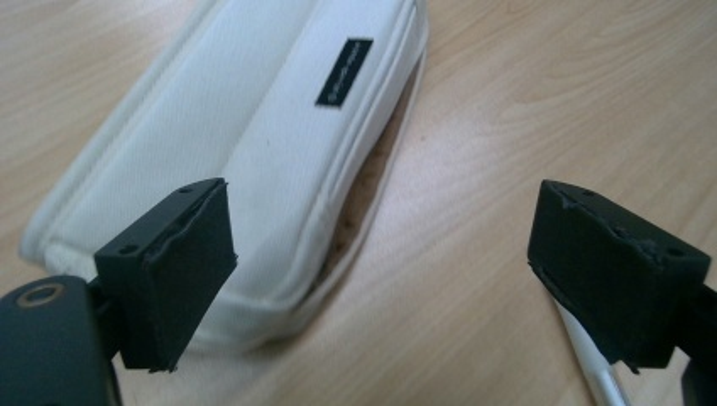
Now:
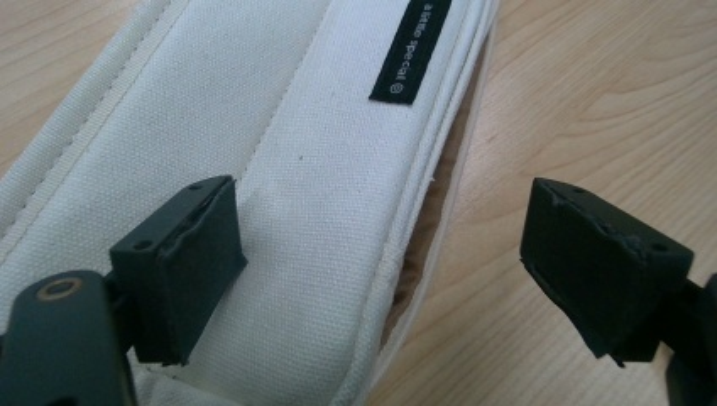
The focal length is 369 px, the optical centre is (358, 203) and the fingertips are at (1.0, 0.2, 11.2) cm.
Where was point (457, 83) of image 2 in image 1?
[376, 95]
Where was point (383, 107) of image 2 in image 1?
[322, 110]
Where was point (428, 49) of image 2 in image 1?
[354, 73]
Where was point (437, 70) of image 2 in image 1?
[360, 86]
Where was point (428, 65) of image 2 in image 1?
[353, 82]
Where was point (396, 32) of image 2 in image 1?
[336, 61]
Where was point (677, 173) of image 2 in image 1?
[567, 161]
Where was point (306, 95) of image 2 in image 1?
[275, 102]
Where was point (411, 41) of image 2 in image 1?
[345, 68]
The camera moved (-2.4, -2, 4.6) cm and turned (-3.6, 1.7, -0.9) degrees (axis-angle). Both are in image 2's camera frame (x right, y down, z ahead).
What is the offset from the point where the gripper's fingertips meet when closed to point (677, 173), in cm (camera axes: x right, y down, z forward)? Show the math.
Same point in image 1: (567, 161)
Lens distortion: small
Corrected for the turn = (567, 161) rotated by (3.6, -1.7, 0.9) degrees = (555, 141)
Disparity in x = 555 - 677 = -122 px
Pixels from centre = 555 - 358 = 197 px
Depth = (focal length × move right - pixels from centre × move ahead) / disparity = (369 × (-2.4) - 197 × 4.6) / (-122) = (-885.6 - 906.2) / (-122) = -1791.8 / (-122) = 14.7 cm
Right of the camera ≈ 12.9 cm
Down from the camera ≈ -1.2 cm
From the fingertips = (right, down, depth) - fingertips = (12.9, -1.2, 14.7) - (1.0, 0.2, 11.2) = (11.9, -1.4, 3.5) cm
If I closed now, would that point be between the fingertips? no
